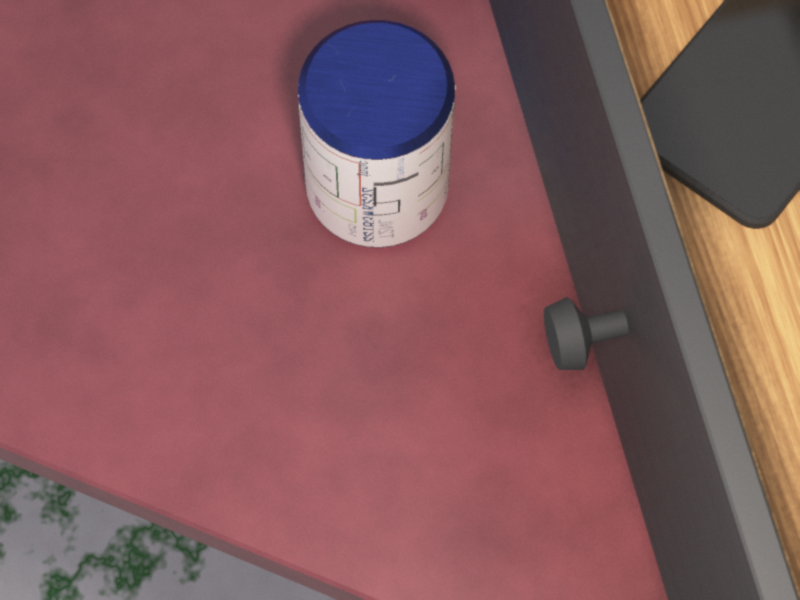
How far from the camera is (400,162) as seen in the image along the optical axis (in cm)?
90.2

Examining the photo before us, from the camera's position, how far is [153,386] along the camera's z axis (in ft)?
3.16

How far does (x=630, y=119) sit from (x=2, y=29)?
1.562 ft

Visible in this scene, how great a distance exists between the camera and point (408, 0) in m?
1.05

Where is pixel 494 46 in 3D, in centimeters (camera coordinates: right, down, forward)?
(5.1, -13.6, 103.8)

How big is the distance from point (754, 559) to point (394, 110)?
0.35 meters

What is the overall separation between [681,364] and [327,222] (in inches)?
14.42

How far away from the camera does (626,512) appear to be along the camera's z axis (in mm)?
942

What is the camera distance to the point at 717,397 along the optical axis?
636 mm

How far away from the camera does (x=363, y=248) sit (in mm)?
993

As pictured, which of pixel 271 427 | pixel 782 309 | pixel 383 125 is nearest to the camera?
pixel 782 309

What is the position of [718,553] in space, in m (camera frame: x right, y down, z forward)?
(0.108, 0.086, 0.655)

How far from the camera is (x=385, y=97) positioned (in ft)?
2.96

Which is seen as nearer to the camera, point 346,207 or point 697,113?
point 697,113

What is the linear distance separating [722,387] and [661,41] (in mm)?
256

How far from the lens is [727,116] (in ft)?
2.71

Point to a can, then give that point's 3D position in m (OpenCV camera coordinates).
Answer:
[376,131], at (-0.011, -0.078, 0.896)

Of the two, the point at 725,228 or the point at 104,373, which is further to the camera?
the point at 104,373
